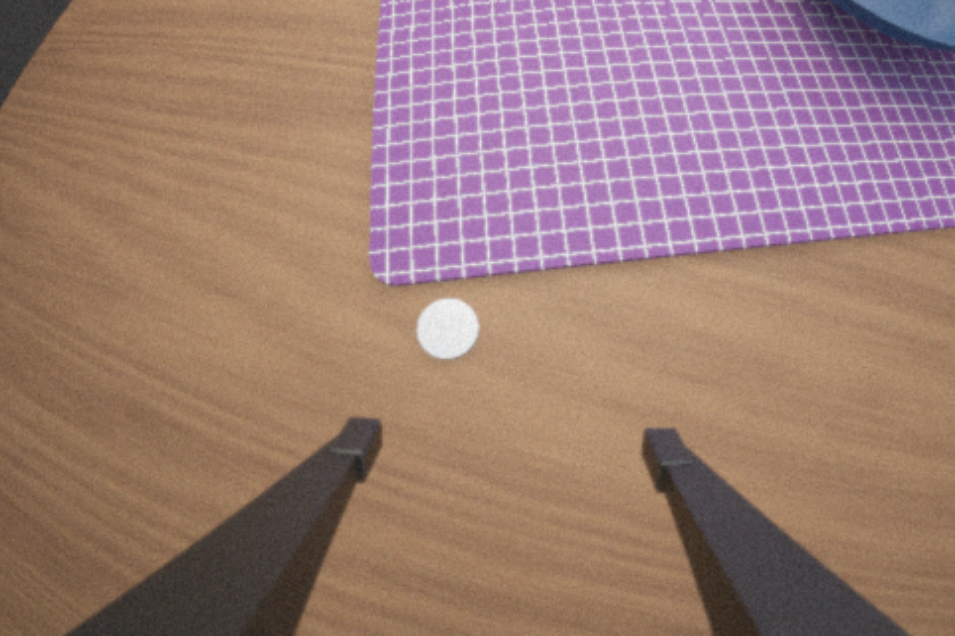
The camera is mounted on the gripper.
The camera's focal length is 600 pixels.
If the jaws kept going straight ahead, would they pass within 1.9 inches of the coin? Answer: Yes.
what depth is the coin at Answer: 9.2 inches.
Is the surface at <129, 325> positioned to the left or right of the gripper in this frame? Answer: Left.
